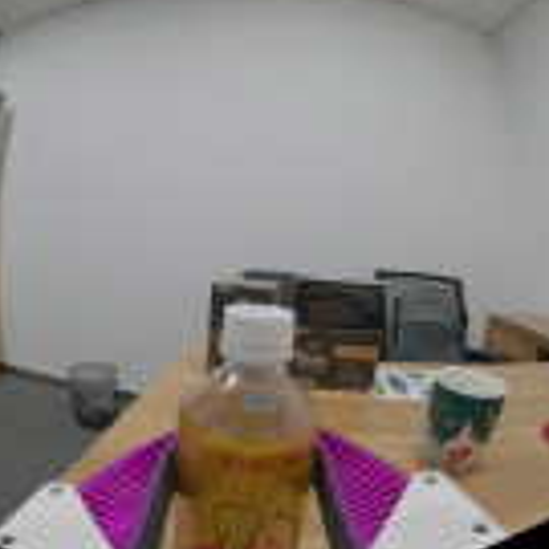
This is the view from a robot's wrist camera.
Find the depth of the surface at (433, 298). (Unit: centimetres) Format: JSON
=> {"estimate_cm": 129.6}
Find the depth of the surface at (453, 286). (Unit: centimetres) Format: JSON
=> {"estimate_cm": 140.9}
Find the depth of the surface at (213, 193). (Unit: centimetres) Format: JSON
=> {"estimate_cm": 166.4}
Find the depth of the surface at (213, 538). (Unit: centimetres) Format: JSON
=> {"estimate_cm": 10.7}
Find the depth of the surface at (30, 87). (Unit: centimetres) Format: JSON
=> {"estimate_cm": 158.7}
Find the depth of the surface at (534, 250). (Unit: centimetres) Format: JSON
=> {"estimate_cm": 158.6}
